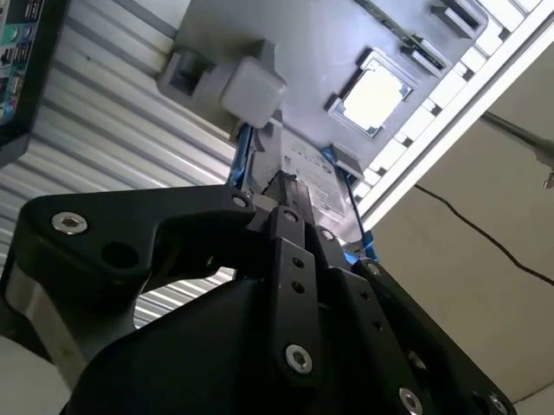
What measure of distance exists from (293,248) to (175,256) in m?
0.03

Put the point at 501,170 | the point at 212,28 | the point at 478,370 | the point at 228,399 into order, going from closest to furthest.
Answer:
the point at 228,399 < the point at 478,370 < the point at 212,28 < the point at 501,170

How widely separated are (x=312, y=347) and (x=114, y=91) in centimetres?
32.7

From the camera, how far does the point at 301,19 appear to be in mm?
283

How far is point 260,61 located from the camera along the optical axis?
183 mm

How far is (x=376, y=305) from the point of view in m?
0.09

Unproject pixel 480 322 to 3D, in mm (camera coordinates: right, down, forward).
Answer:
(1043, 578, 1737)

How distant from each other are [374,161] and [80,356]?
1.112 ft

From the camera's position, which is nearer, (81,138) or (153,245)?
(153,245)

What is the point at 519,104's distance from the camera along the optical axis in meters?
1.13

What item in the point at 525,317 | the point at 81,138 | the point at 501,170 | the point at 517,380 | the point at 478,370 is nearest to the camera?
the point at 478,370

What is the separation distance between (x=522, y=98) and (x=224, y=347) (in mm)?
1392

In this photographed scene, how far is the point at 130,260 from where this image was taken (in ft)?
0.23

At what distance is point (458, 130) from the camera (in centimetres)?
34.3

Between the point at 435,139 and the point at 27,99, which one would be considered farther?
the point at 435,139

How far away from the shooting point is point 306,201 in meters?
0.14

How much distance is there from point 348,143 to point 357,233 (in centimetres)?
12.7

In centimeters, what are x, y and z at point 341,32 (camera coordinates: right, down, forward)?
(5.4, -15.1, 28.7)

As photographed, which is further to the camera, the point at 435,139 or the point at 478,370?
the point at 435,139

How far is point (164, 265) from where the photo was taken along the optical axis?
3.55 inches

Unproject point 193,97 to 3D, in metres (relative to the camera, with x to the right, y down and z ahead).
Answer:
(-0.071, -0.095, 0.286)

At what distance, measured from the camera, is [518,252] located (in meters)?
1.47

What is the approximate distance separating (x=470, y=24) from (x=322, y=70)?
0.12 m
